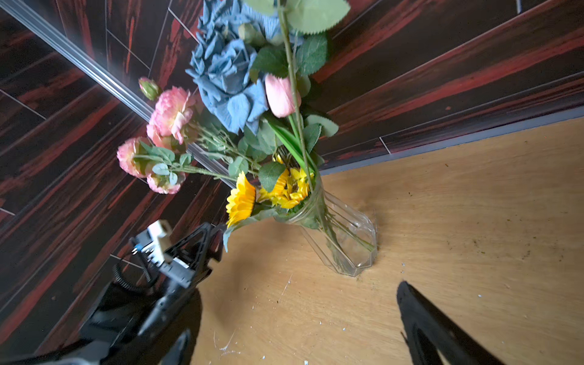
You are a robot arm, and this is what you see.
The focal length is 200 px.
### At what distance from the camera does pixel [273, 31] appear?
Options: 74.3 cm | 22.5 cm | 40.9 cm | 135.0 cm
22.5 cm

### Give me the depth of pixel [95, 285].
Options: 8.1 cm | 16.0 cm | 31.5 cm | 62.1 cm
62.1 cm

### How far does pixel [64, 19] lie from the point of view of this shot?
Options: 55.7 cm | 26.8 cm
55.7 cm

